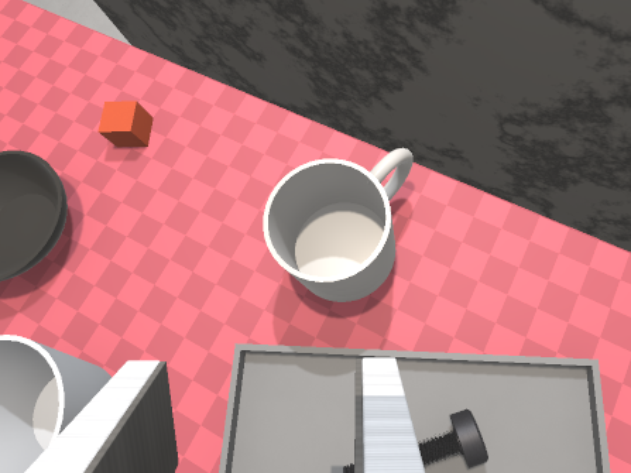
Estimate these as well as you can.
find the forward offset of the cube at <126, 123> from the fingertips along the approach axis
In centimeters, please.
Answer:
Along the gripper's pointing direction, the cube at <126, 123> lies ahead of the fingertips by 31.4 cm.
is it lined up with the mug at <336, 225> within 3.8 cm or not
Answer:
no
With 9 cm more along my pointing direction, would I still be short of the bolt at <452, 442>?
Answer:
yes
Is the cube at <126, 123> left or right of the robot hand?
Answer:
Relative to the end effector, the cube at <126, 123> falls on the left.
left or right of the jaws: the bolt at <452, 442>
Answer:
With respect to the fingers, the bolt at <452, 442> is located on the right.
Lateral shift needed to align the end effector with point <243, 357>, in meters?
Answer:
Seen from the wrist camera, point <243, 357> is offset from the fingertips by 0.062 m left.
